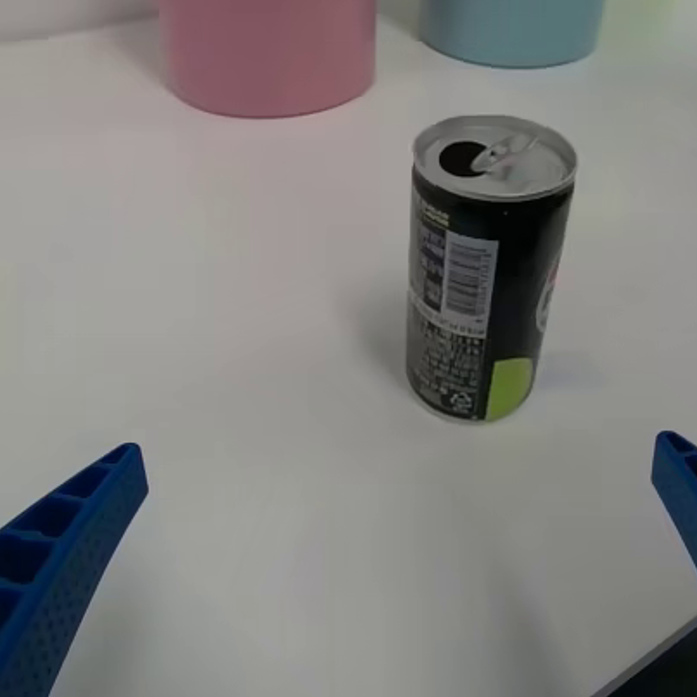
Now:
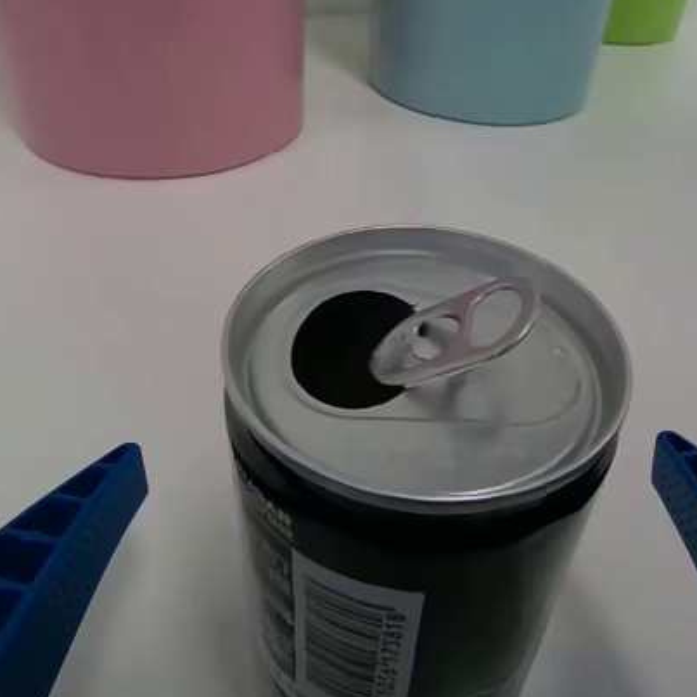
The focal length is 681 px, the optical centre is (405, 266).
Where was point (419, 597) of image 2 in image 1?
[496, 243]
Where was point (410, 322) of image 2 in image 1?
[486, 151]
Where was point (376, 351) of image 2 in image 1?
[472, 161]
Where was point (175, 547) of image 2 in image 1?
[346, 314]
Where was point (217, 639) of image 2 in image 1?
[378, 351]
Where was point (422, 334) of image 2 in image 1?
[492, 154]
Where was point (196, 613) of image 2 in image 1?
[364, 341]
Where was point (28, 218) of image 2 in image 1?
[197, 147]
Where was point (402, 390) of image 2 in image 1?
[485, 172]
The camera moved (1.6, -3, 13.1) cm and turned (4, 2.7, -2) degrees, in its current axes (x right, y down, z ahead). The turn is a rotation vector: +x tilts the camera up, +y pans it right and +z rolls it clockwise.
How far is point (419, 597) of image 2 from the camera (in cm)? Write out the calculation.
In image 1: (496, 243)
Lens distortion: small
Corrected for the turn = (496, 243) rotated by (-4, -2.7, 2) degrees = (463, 293)
Shift in y = 293 − 597 = -304 px
Pixels from centre = 293 − 266 = 27 px
Depth = (focal length × move down − pixels from centre × move ahead) / shift = (681 × (-3) − 27 × 13.1) / (-304) = (-2043 − 353.7) / (-304) = -2396.7 / (-304) = 7.9 cm
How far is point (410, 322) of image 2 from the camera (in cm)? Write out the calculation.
In image 1: (486, 151)
Lens distortion: small
Corrected for the turn = (486, 151) rotated by (-4, -2.7, 2) degrees = (456, 202)
Shift in y = 202 − 322 = -120 px
Pixels from centre = 202 − 266 = -64 px
Depth = (focal length × move down − pixels from centre × move ahead) / shift = (681 × (-3) − (-64) × 13.1) / (-120) = (-2043 − (-838.4)) / (-120) = -1204.6 / (-120) = 10.0 cm
